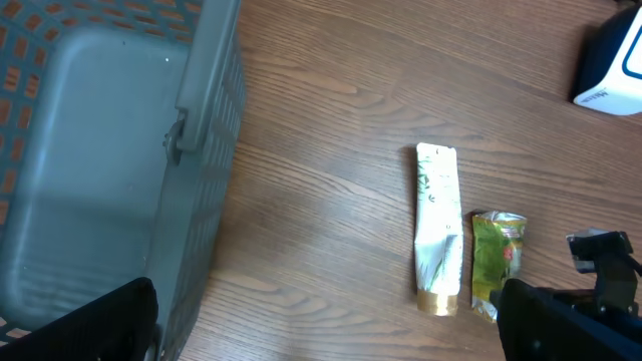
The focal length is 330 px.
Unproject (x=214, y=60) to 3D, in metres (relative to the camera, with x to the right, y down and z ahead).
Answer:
(-0.049, -0.055, 0.148)

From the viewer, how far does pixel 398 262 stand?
0.436 metres

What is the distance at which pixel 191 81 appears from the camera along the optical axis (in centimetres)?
14.7

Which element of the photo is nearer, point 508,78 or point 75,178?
point 75,178

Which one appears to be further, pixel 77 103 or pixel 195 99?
pixel 77 103

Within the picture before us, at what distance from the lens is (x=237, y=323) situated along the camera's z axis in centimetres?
42.0

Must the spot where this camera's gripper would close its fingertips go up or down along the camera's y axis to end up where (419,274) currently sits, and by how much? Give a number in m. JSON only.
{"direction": "down", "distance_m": 0.084}

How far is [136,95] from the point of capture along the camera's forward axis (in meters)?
0.406

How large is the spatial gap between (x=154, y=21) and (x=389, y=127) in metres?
0.306

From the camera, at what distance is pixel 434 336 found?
1.430 ft

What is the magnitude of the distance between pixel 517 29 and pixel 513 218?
0.885ft

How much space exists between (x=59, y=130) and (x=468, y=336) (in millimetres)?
592

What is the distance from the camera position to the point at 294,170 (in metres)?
0.430

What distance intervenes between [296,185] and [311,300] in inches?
6.01

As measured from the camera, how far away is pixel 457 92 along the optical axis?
17.69 inches

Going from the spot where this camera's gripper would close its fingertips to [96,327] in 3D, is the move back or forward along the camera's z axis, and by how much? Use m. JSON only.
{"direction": "back", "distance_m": 0.024}

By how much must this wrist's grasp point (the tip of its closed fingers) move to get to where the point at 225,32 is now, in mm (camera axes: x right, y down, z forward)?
(-44, -103, 55)

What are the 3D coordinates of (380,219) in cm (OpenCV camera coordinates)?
(7.8, 5.0, 43.6)

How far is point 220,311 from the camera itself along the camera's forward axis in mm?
419

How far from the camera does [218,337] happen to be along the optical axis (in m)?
0.418

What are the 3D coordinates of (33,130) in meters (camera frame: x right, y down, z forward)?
(-0.344, -0.060, 0.384)

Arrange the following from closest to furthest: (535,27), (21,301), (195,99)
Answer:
(195,99) < (21,301) < (535,27)

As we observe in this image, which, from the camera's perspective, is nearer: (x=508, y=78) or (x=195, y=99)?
(x=195, y=99)

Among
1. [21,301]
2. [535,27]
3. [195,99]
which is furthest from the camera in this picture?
[535,27]

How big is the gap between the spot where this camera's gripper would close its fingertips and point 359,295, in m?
0.359

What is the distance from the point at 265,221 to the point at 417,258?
204 mm

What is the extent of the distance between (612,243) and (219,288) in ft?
1.415
